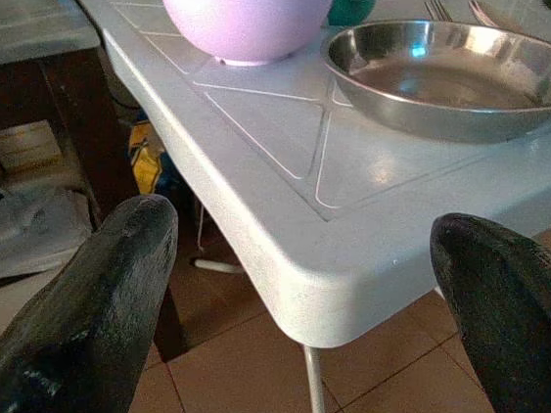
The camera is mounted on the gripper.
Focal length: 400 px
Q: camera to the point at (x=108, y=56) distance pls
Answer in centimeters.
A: The depth is 41.6 centimeters.
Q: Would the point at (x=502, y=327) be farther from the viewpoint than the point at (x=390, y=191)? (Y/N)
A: N
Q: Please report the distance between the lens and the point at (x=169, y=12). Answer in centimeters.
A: Looks like 28.7 centimeters.
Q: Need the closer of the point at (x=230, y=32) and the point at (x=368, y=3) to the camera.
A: Pretty sure it's the point at (x=230, y=32).
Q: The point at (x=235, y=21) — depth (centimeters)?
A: 26.6 centimeters, roughly.
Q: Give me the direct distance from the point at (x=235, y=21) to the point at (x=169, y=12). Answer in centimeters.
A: My estimate is 5.7 centimeters.
